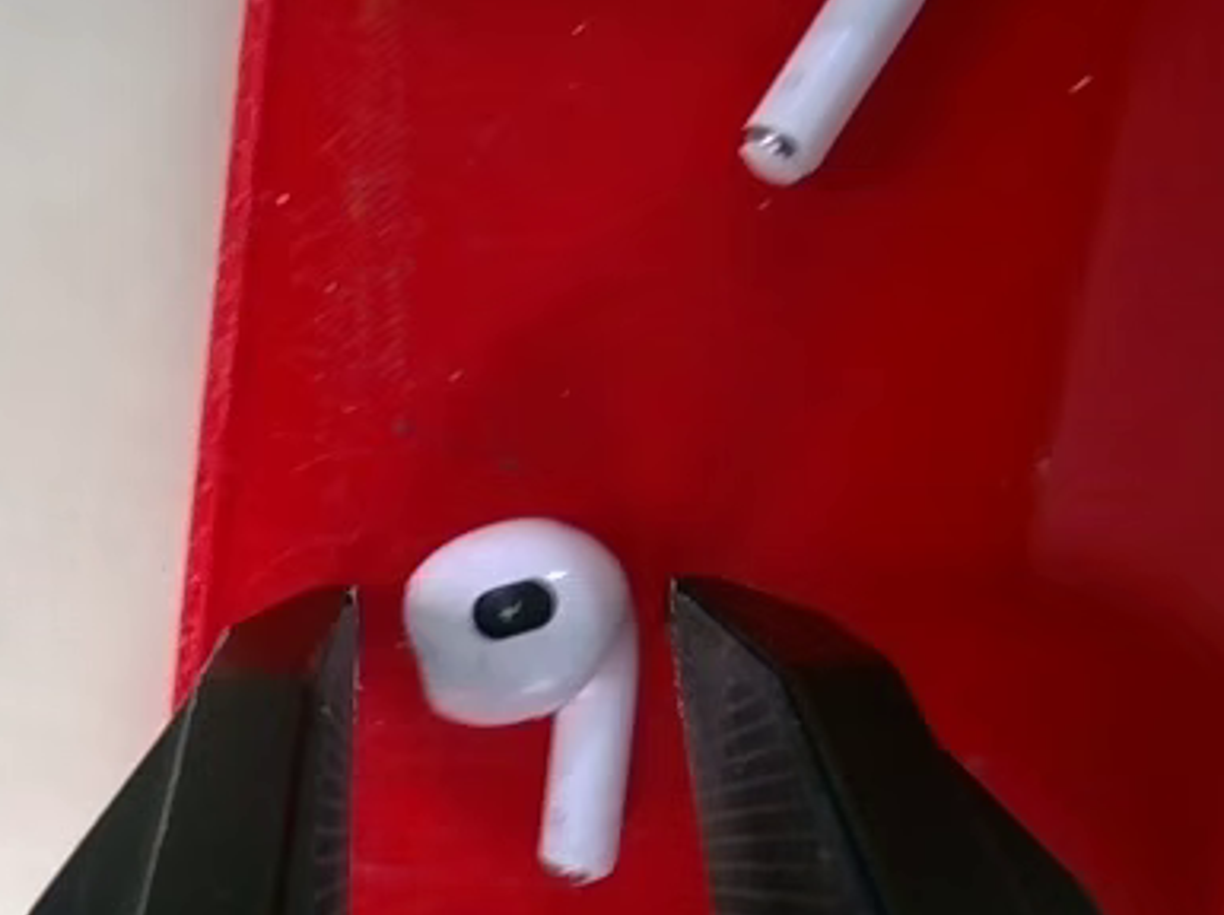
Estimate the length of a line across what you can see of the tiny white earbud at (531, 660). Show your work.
True span ≈ 3.1 cm
Edges: (495, 524), (590, 880)
Span in pixels = √((590 − 495)² + (880 − 524)²) = 368 px
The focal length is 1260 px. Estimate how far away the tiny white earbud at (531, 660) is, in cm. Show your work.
Distance from the camera = focal length × true span / span in pixels = 1260 × 3.1 / 368 = 10.6 cm
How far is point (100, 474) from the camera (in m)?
0.110
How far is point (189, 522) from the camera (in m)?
0.111
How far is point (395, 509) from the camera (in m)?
0.108
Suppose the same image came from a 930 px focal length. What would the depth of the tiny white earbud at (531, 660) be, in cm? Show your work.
Distance from the camera = focal length × true span / span in pixels = 930 × 3.1 / 368 = 7.8 cm
